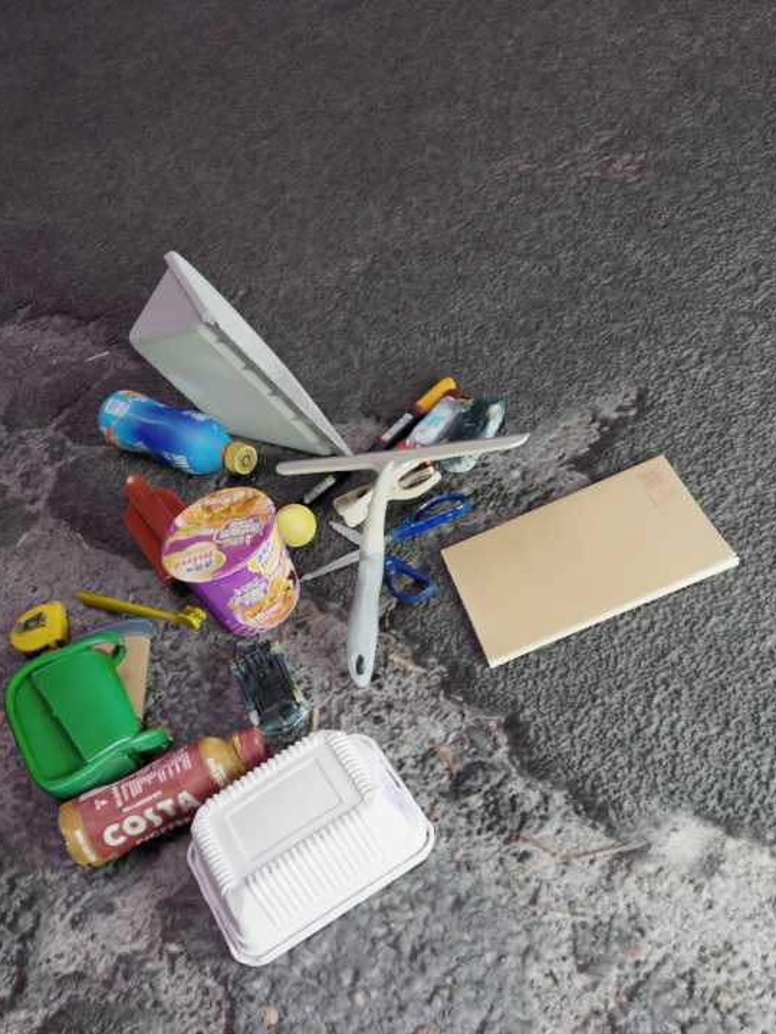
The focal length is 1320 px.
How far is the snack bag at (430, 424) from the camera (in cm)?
127.7
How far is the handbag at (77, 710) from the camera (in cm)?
112.0
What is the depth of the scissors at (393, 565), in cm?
119.0
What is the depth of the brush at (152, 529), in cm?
129.6
